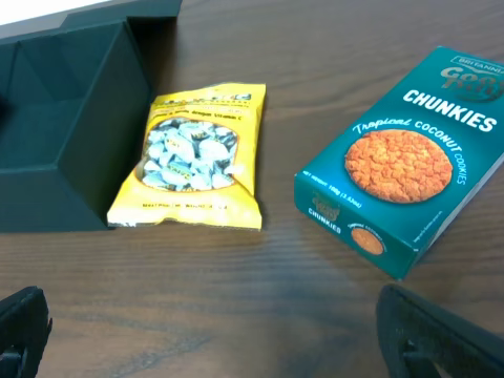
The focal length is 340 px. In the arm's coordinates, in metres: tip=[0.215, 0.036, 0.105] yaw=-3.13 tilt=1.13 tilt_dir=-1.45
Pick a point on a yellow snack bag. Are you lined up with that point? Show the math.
Yellow snack bag: pixel (187, 185)
Going straight down, the gripper lands: below the picture
Error right in the picture: about -0.037 m
Error up in the picture: about 0.125 m
Picture right, in the arm's axes = (cos(yaw), sin(yaw)) = (cos(-3.13), sin(-3.13)) = (-1.000, -0.012)
Picture up, in the arm's axes = (-sin(yaw), cos(yaw)) = (0.012, -1.000)
Move = error right * picture right + error up * picture up = -0.037 * (-1.000, -0.012) + 0.125 * (0.012, -1.000) = (0.038, -0.125) m
New position = tip + move = (0.215, 0.036) + (0.038, -0.125) = (0.253, -0.089) m
Length of the move = sqrt(0.038^2 + (-0.125)^2) = 0.131 m
Lined up (within 0.02 m)? 0.131 >= 0.02, so no
